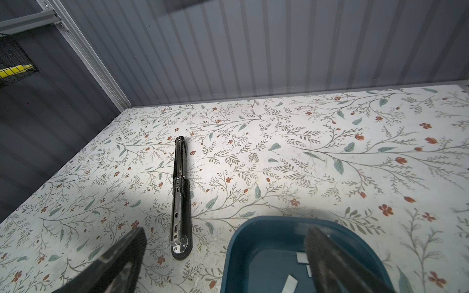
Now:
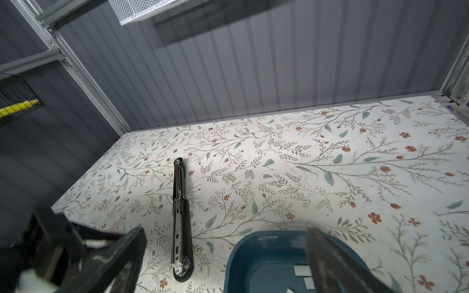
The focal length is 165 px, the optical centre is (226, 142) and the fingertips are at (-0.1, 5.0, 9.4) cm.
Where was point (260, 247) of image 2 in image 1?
[261, 232]
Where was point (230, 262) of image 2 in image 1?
[231, 245]
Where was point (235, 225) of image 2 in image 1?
[236, 208]
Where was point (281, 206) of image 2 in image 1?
[285, 191]
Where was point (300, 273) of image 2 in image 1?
[303, 260]
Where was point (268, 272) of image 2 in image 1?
[269, 257]
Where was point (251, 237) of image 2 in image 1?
[253, 222]
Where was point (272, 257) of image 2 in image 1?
[274, 242]
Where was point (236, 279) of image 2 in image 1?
[235, 262]
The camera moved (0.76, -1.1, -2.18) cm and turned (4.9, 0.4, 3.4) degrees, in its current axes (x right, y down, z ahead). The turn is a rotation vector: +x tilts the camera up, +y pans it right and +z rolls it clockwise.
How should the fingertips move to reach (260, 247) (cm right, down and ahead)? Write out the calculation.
Same point in image 1: (261, 232)
Lens distortion: small
Without the rotation = (261, 232) rotated by (-4.9, -0.4, -3.4) degrees = (268, 249)
Parallax in x = 268 - 260 = 8 px, too small to triangulate
Depth by eye ≈ 24.8 cm
Right of the camera ≈ 5.2 cm
Down from the camera ≈ 14.8 cm
From the fingertips = (right, down, depth) - fingertips = (5.2, 14.8, 24.8) - (-0.1, 5.0, 9.4) = (5.3, 9.8, 15.4) cm
Between the fingers? no
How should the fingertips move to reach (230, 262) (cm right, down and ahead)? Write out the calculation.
Same point in image 1: (231, 245)
Lens distortion: small
Without the rotation = (231, 245) rotated by (-4.9, -0.4, -3.4) degrees = (237, 265)
Parallax in x = 237 - 230 = 7 px, too small to triangulate
Depth by eye ≈ 22.3 cm
Right of the camera ≈ 0.6 cm
Down from the camera ≈ 15.2 cm
From the fingertips = (right, down, depth) - fingertips = (0.6, 15.2, 22.3) - (-0.1, 5.0, 9.4) = (0.7, 10.2, 12.9) cm
Between the fingers? no
